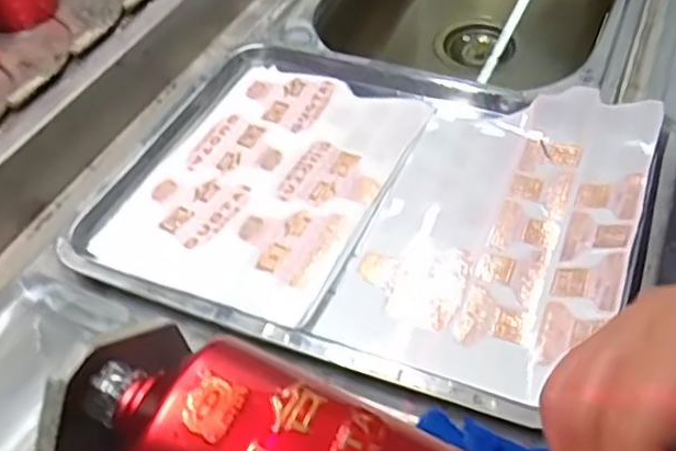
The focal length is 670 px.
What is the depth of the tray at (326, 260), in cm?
49.1
